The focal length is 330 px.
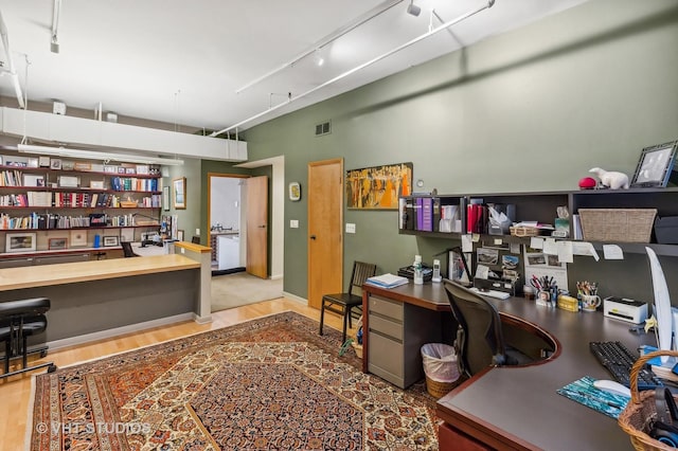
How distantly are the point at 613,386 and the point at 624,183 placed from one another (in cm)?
135

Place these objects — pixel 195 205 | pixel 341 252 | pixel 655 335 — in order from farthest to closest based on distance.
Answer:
pixel 195 205, pixel 341 252, pixel 655 335

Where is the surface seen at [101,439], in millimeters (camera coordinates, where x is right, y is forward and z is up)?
(-1458, 2014, -1315)

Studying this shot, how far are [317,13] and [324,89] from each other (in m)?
1.56

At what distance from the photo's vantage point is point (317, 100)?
14.7 ft

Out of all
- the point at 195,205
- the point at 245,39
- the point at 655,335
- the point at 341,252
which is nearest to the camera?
the point at 655,335

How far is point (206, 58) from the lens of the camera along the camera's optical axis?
3299mm

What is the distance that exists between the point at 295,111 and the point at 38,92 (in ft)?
10.8

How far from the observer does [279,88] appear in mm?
4066

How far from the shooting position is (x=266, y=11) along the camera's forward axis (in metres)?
2.50

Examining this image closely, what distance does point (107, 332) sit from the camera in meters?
3.53

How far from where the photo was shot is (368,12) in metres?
2.50

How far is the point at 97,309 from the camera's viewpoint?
3.48 m

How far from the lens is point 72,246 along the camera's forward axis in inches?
232

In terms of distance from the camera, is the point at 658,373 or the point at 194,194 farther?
the point at 194,194

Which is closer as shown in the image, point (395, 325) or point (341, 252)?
point (395, 325)

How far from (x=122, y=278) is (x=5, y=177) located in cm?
354

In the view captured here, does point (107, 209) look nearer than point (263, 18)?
No

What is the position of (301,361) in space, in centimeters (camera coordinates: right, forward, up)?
(-35, 304, -126)

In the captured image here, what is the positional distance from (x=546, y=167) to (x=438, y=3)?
146 centimetres

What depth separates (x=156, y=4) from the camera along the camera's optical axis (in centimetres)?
243

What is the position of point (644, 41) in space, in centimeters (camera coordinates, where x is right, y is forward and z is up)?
(195, 210, 117)

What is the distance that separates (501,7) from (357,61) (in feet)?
4.47
